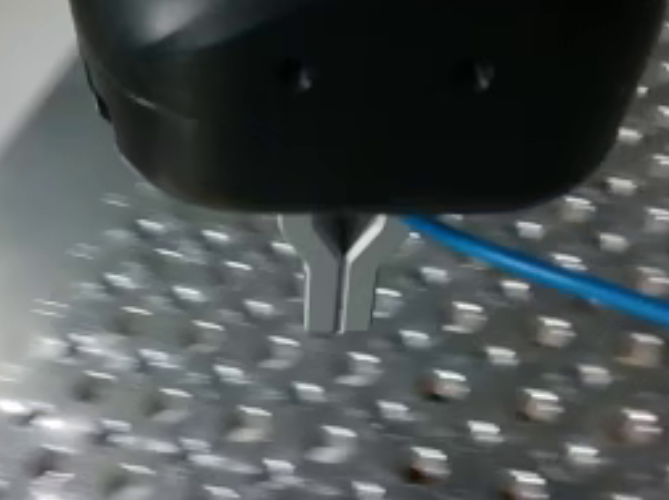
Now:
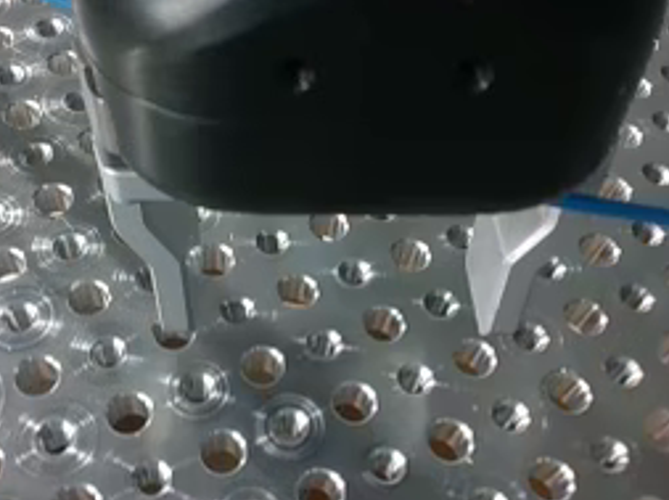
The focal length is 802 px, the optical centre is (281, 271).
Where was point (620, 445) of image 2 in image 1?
out of view
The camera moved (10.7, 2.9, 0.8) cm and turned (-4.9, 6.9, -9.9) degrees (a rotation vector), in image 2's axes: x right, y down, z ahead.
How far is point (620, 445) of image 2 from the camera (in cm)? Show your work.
Match in image 1: out of view, so can't triangulate
Estimated depth ≈ 16.2 cm
